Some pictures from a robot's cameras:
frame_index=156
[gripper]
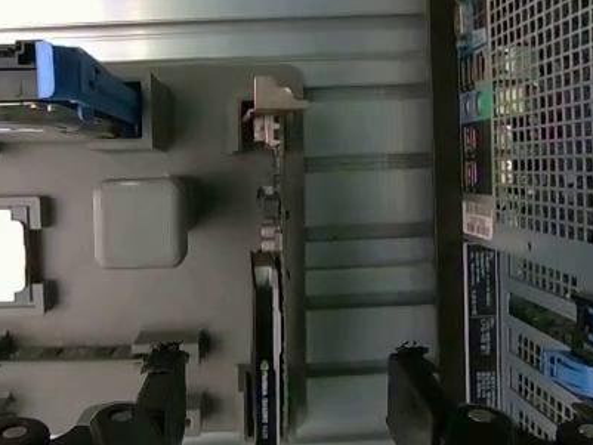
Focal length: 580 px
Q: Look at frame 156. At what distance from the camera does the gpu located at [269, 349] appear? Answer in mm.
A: 258
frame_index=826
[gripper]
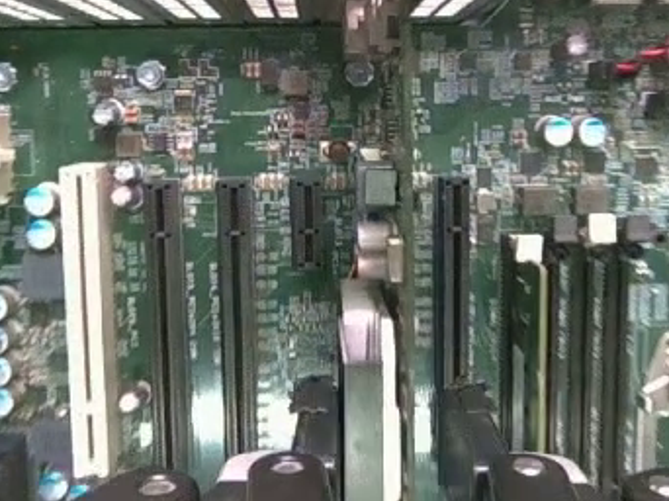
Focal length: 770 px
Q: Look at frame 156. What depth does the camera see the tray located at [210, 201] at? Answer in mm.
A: 325
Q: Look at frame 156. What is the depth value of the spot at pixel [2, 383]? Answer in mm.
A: 323
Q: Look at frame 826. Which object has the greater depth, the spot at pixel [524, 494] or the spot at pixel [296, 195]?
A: spot at pixel [296, 195]
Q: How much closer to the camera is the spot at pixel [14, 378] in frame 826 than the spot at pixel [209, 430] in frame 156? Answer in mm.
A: 112
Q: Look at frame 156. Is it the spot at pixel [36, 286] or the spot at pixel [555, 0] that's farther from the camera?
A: spot at pixel [36, 286]
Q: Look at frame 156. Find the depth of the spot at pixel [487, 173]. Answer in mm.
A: 291
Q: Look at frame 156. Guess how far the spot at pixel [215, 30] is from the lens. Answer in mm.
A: 321
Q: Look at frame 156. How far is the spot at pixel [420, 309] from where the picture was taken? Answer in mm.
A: 345
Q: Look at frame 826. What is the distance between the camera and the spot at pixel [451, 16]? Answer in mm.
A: 203
